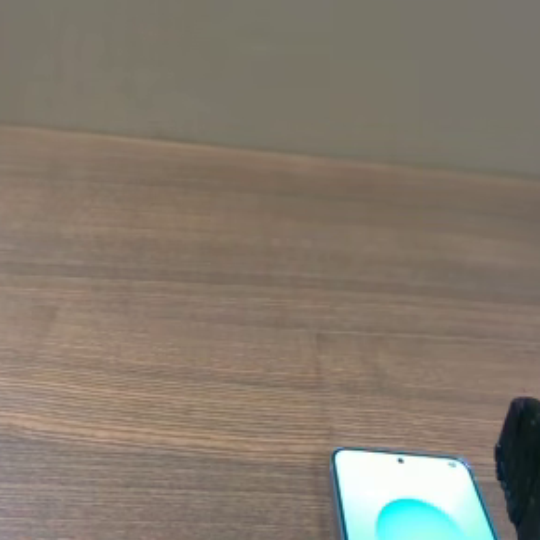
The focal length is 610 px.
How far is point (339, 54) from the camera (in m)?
0.578
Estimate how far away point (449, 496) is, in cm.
27.9
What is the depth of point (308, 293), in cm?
41.9
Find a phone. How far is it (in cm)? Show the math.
Position in the image: (406, 494)
Opposite edges: (336, 499), (481, 499)
Size in the image = 481 − 336 = 145 px
Actual size ≈ 7.0 cm
Distance from the camera = focal length × actual size / size in the image = 610 × 7.0 / 145 = 29.4 cm
